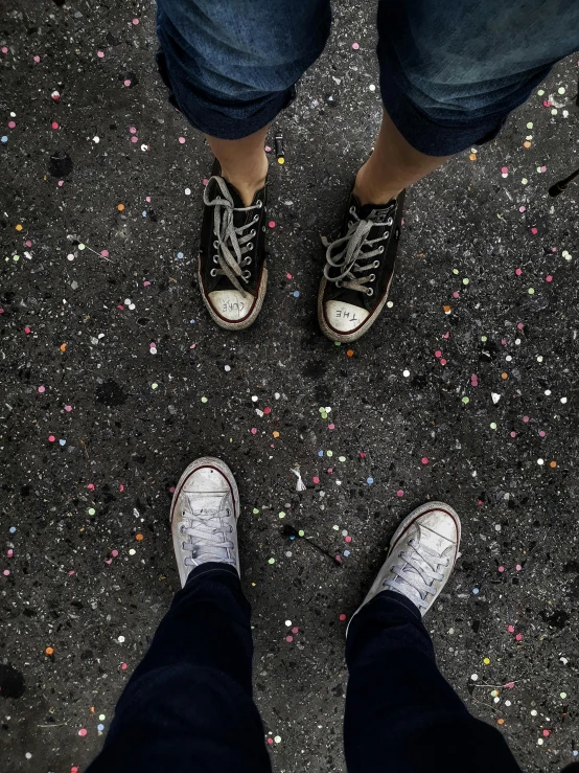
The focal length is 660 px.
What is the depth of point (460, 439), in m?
1.08
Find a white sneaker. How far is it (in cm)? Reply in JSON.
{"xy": [205, 516], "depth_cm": 103.8}
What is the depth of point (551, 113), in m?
1.09
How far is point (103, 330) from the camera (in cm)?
106.2
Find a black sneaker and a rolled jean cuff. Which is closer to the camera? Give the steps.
Black sneaker: pixel (232, 254), depth ≈ 101.6 cm
Rolled jean cuff: pixel (445, 130), depth ≈ 69.8 cm
Compare the depths: 69.8 < 101.6
Closer to the camera: rolled jean cuff
